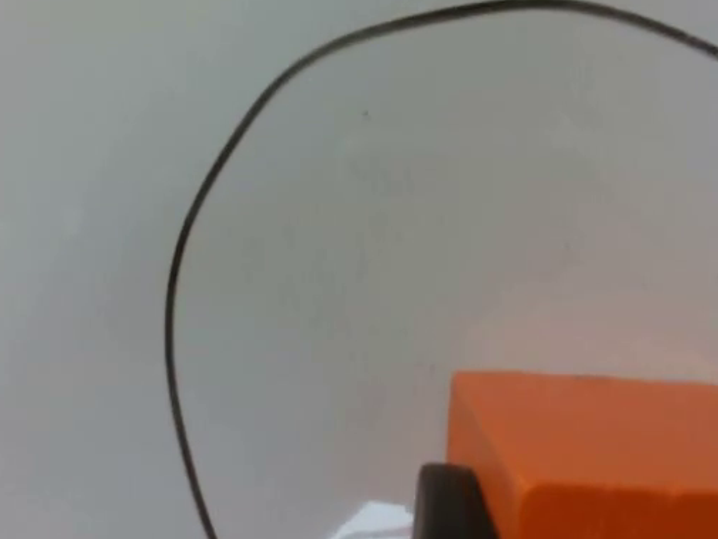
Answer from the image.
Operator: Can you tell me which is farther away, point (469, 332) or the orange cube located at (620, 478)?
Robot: point (469, 332)
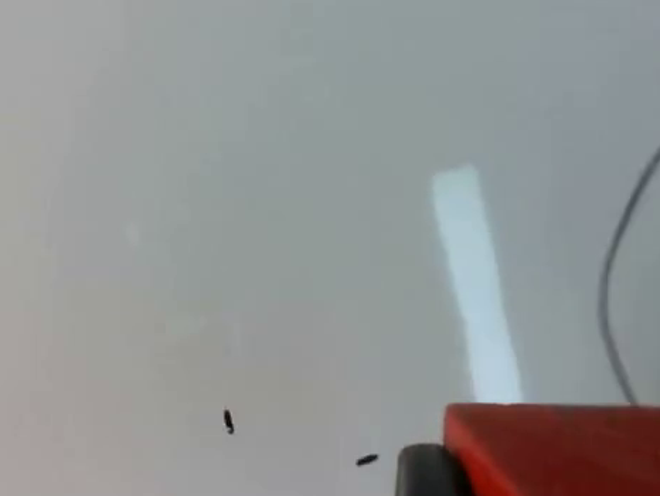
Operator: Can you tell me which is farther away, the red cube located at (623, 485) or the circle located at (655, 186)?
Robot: circle
